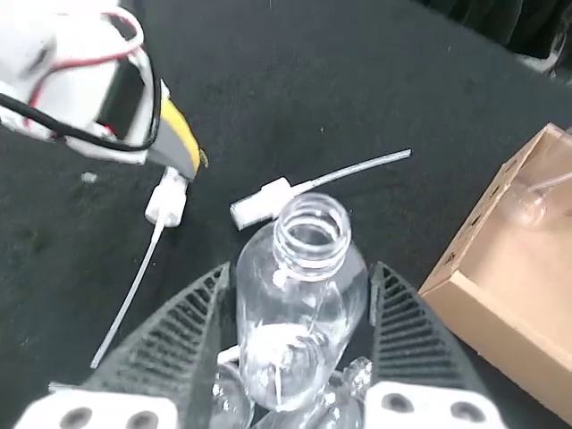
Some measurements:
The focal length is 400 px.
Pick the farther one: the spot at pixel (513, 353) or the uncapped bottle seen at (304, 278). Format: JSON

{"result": "spot at pixel (513, 353)"}

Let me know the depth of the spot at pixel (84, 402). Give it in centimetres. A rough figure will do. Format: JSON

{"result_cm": 8}

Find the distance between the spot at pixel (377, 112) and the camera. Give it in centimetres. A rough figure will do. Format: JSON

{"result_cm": 34}

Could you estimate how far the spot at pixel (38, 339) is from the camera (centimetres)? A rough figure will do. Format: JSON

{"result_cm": 23}

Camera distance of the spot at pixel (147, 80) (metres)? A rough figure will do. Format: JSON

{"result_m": 0.19}

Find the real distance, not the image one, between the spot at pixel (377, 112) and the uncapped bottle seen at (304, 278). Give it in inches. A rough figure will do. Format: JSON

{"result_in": 10}

